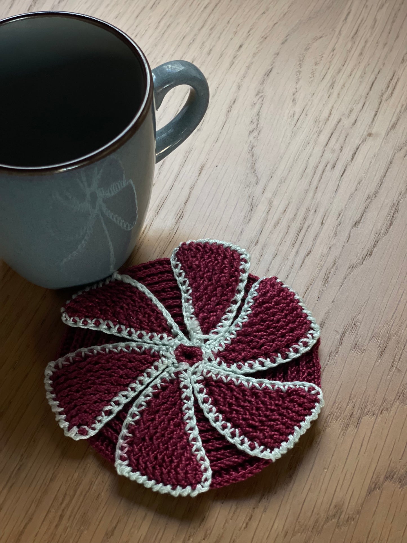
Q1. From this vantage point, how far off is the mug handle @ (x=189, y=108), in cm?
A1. about 34.4 cm

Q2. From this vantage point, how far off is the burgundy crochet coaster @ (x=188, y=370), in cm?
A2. about 34.1 cm

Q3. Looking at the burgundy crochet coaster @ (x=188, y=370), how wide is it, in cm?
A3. about 10.5 cm

